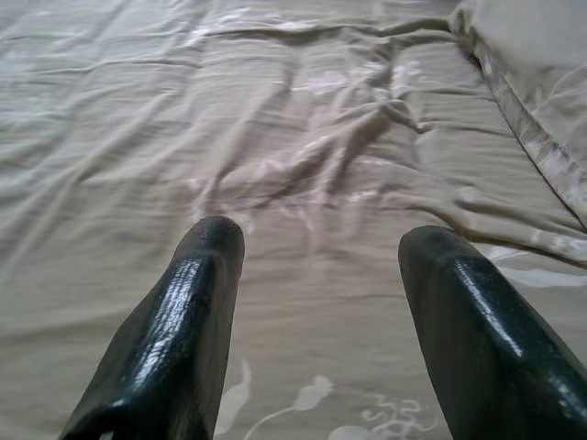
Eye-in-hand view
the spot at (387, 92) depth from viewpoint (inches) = 20.0
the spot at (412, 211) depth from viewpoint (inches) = 14.7
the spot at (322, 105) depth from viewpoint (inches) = 18.9
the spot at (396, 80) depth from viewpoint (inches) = 21.0
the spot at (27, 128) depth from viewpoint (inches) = 16.8
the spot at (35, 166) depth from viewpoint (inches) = 15.3
